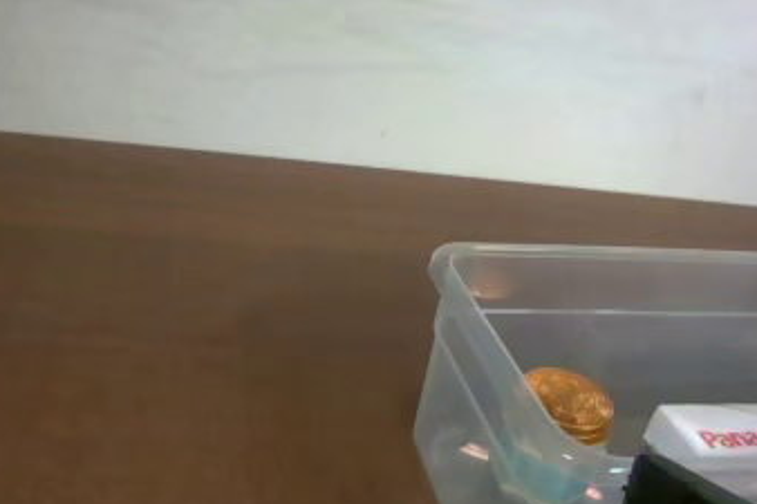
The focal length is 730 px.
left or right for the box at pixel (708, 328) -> Horizontally, the box at pixel (708, 328) is offset from the gripper to the right.
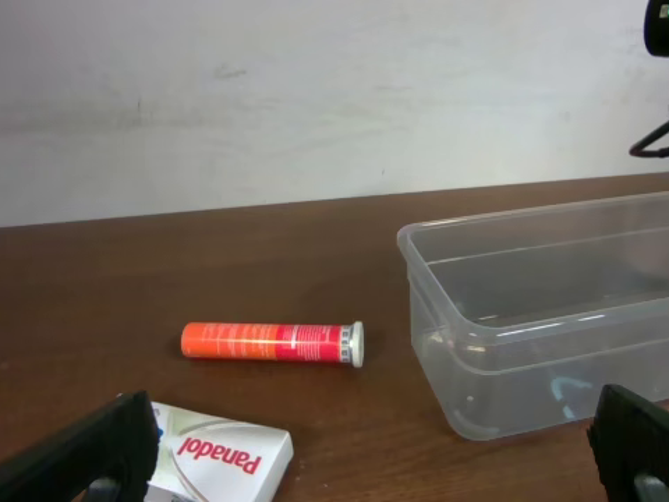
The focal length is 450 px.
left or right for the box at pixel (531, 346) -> Horizontally, the box at pixel (531, 346) is offset from the gripper to the right.
